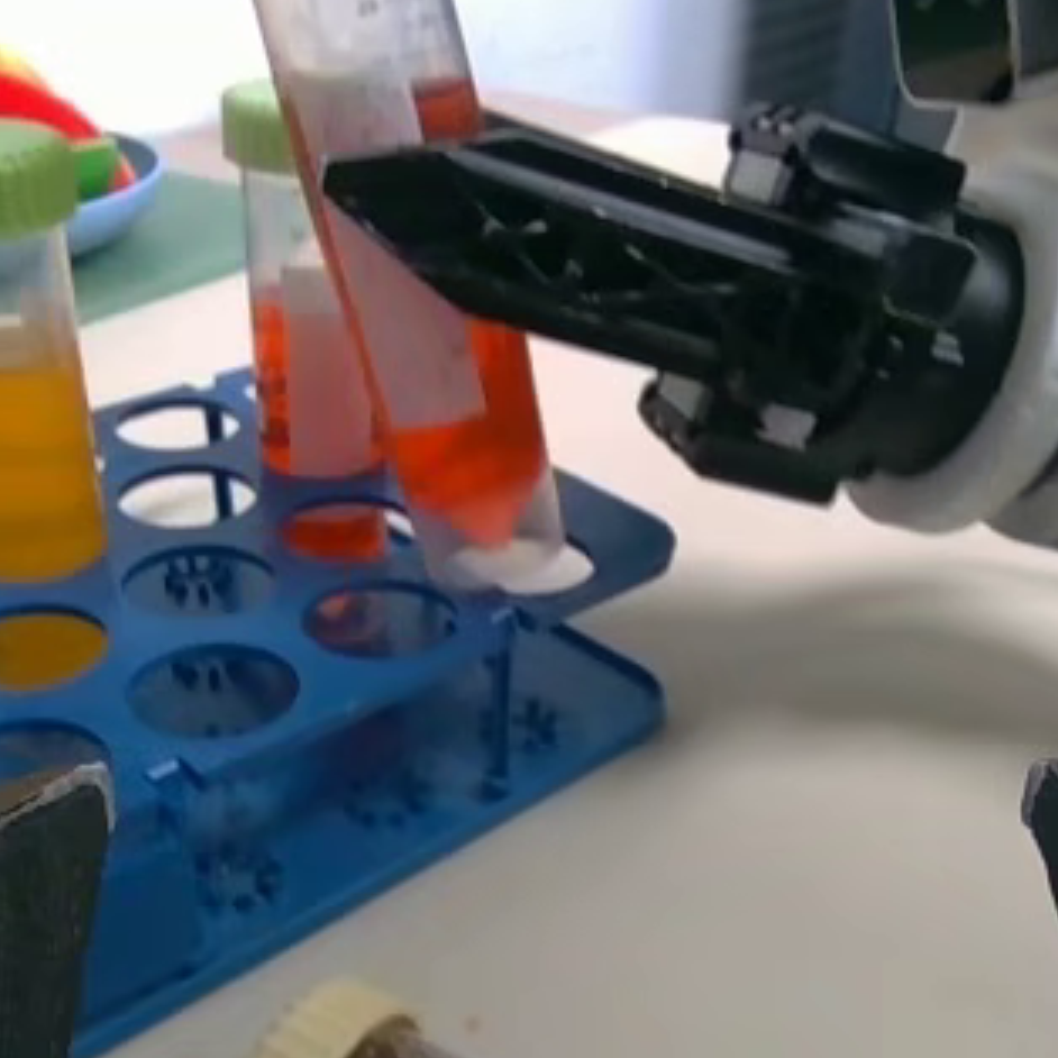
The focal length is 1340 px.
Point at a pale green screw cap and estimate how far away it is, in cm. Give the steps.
Location: (254, 126)
Endpoints: (248, 86), (262, 169)
Size in the image = sqrt((262 - 248)^2 + (169 - 86)^2) = 84 px
True size: about 1.7 cm
Distance = focal length * true size / size in the image = 1340 * 1.7 / 84 = 27.1 cm
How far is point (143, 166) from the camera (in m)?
0.59
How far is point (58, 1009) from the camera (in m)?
0.09
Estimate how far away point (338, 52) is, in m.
0.20
